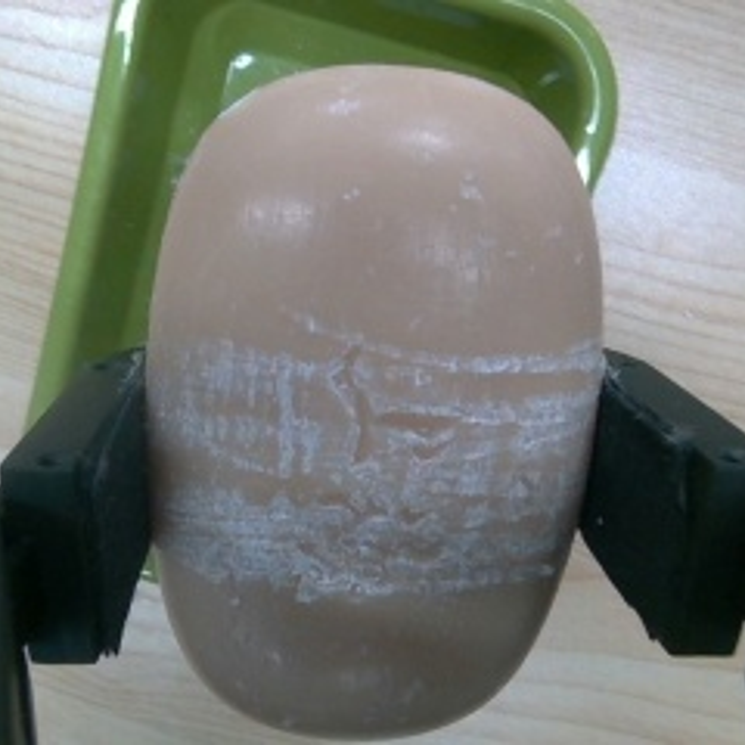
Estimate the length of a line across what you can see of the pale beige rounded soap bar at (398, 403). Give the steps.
Real size ≈ 5.4 cm
Opposite edges: (149, 387), (592, 417)
Apparent size = √((592 − 149)² + (417 − 387)²) = 444 px
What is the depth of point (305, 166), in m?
0.072
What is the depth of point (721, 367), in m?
0.159
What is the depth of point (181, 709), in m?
0.188
